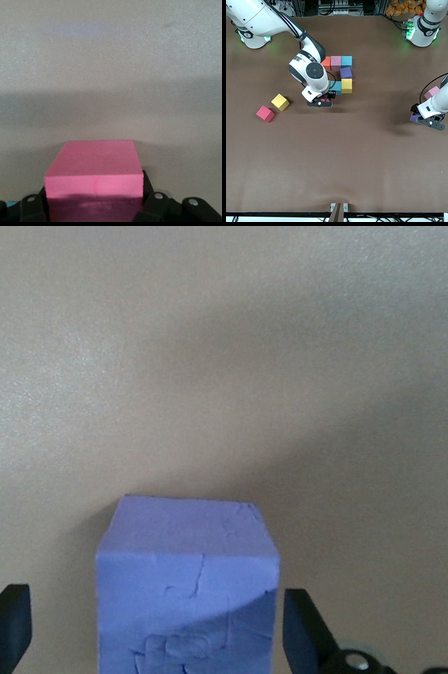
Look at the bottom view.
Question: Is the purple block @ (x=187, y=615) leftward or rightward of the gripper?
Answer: Looks like right.

